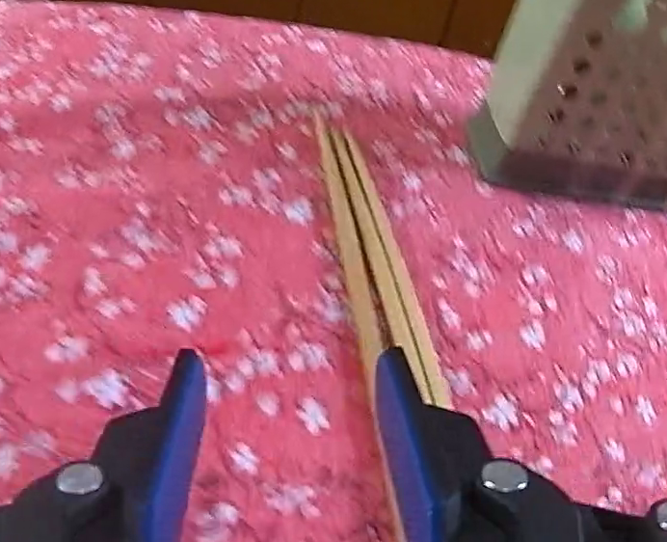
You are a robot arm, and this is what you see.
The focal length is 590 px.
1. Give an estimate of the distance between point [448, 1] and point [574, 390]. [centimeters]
139.1 cm.
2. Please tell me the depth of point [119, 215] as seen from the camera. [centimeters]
21.9 cm.
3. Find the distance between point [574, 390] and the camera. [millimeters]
210 mm.
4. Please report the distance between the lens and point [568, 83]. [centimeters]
25.0 cm.
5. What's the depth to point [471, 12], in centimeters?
140.3 cm.
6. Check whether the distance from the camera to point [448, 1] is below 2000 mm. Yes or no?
Yes.
